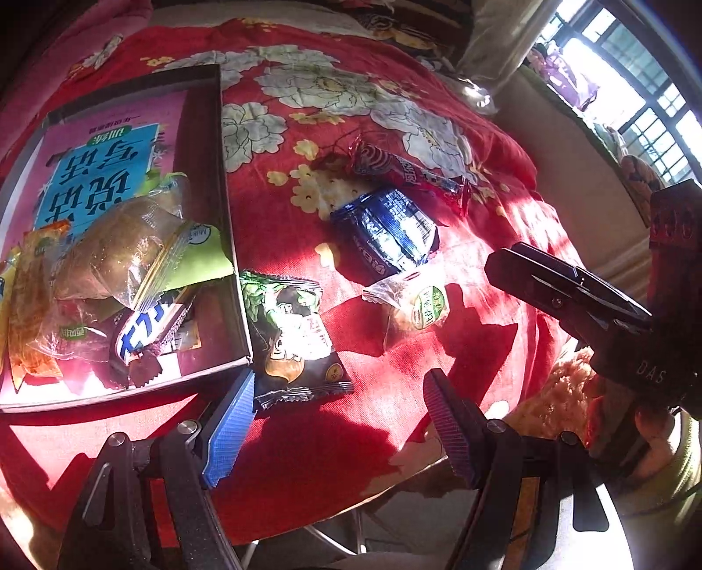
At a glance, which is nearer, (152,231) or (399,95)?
(152,231)

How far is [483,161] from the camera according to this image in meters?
0.305

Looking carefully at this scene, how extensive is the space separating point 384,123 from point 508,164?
8.88 inches

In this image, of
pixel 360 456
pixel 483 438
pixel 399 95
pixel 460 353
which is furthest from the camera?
pixel 399 95

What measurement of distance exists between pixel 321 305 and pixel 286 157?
0.119m

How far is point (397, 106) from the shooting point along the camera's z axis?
242 mm

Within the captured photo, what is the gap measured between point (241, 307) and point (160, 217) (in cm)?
5.9

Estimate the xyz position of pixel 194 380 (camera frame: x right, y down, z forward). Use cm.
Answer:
(-6.5, 3.5, 10.1)

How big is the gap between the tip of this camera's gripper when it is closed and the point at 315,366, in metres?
0.019

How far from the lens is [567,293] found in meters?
0.086

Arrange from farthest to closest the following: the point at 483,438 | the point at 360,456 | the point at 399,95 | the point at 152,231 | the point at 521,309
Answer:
the point at 399,95 → the point at 521,309 → the point at 360,456 → the point at 152,231 → the point at 483,438

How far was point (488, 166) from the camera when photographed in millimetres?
314

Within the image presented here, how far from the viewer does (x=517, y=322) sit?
193 mm

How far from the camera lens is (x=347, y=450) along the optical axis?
12.8 cm

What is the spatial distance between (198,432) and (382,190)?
0.594ft

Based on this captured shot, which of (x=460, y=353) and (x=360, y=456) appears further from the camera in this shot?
(x=460, y=353)

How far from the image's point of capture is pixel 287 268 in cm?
15.5

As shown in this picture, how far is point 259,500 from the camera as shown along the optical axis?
4.10 inches

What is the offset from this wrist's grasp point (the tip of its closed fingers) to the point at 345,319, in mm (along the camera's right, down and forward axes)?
(0, -24, 26)

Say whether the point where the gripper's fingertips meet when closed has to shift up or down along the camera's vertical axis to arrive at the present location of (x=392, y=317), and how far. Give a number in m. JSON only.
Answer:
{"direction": "up", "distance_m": 0.026}

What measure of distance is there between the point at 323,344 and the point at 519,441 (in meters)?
0.091

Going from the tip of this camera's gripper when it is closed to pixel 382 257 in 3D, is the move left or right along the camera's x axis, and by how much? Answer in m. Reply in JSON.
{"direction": "right", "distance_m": 0.023}

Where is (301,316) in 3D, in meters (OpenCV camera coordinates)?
(-0.021, 0.008, 0.125)

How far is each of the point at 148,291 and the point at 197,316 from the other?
3.7 centimetres

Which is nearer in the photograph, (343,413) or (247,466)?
(247,466)

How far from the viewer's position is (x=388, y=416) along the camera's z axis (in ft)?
0.461

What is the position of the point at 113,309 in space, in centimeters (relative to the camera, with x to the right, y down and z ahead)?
(-10.7, 0.4, 9.1)
